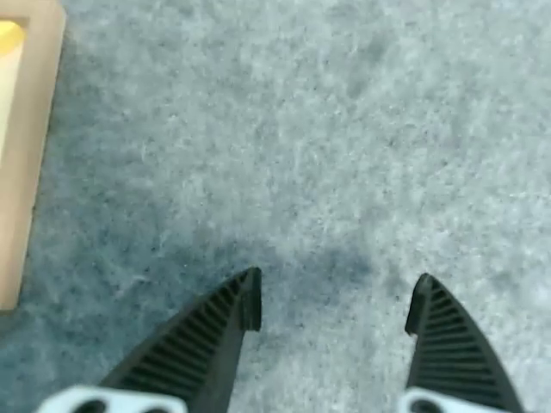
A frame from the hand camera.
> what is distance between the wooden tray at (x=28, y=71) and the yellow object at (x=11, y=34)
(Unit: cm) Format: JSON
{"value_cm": 2.0}
